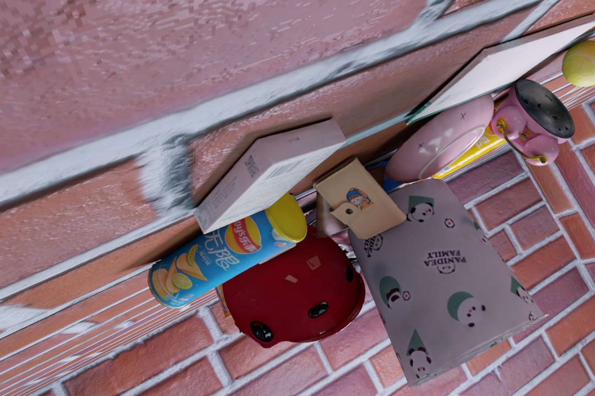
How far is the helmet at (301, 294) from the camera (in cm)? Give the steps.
Endpoints: (240, 331), (348, 259)
True size ≈ 20.7 cm
Apparent size = sqrt((348 - 240)^2 + (331 - 259)^2) = 130 px
Focal length ≈ 510 px
Distance = focal length * true size / apparent size = 510 * 20.7 / 130 = 81.2 cm
